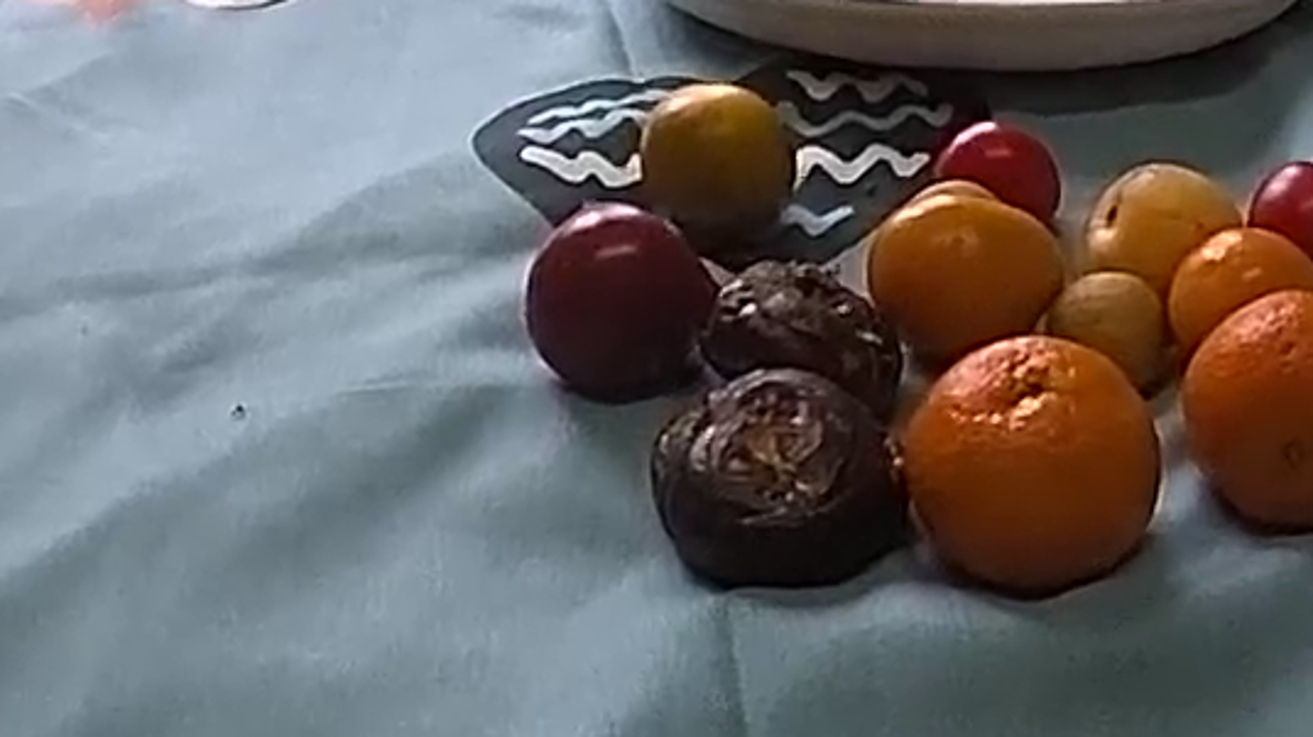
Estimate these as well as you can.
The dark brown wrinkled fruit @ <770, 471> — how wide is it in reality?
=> 0.043 m
